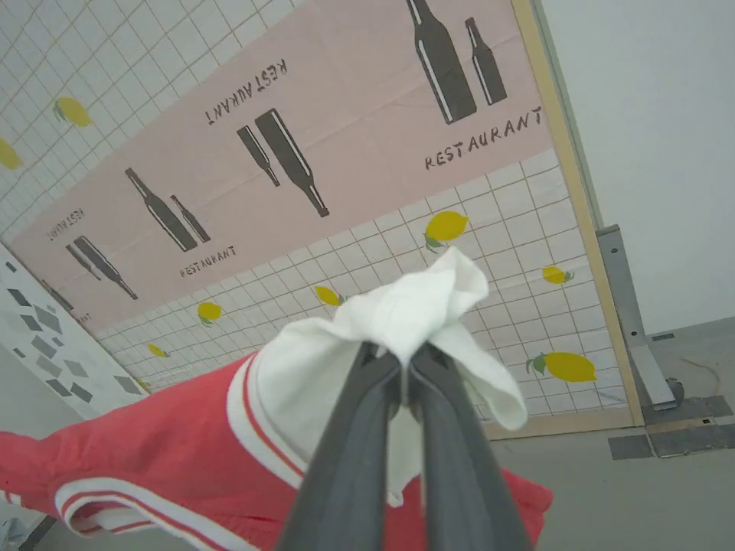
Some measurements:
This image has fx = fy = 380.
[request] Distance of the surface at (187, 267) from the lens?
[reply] About 830 millimeters.
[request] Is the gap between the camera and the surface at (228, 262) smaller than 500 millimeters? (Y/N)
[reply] N
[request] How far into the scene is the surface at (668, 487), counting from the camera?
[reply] About 603 millimeters from the camera.
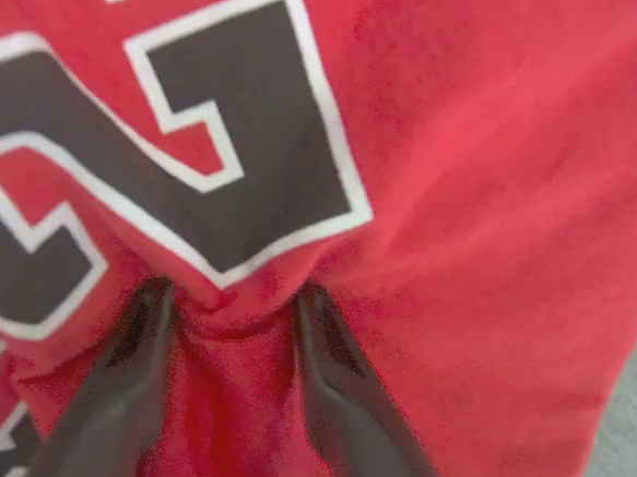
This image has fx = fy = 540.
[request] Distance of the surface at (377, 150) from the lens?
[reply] About 100 millimeters.
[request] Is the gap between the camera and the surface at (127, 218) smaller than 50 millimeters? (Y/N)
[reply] N
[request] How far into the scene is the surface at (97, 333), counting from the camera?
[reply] About 88 millimeters from the camera.
